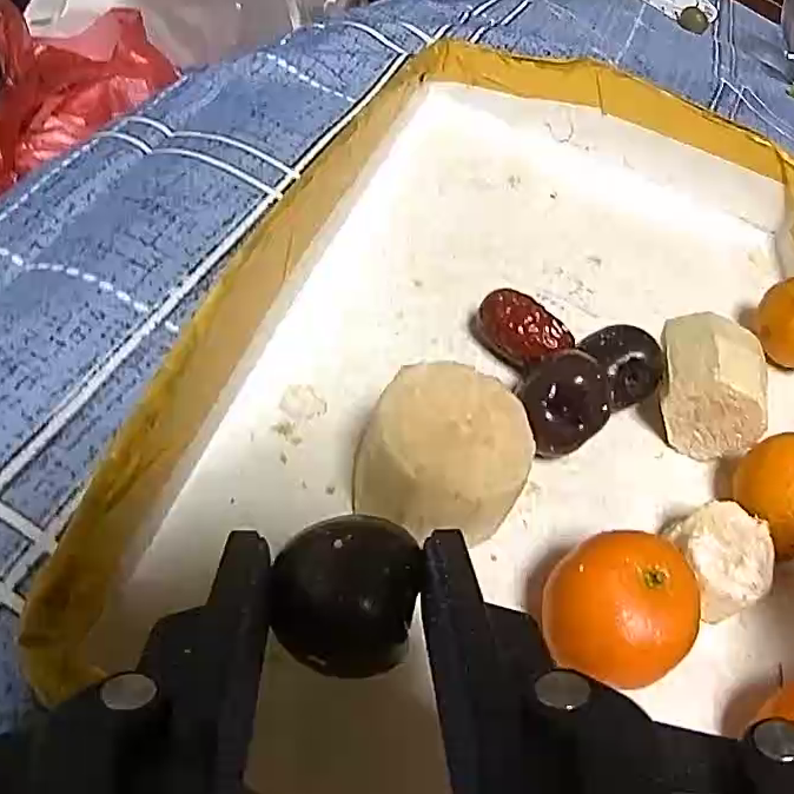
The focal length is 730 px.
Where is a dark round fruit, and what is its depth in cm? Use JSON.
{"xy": [349, 595], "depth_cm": 11.1}
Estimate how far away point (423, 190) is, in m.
0.260
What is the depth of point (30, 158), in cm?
54.6
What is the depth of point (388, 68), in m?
0.312
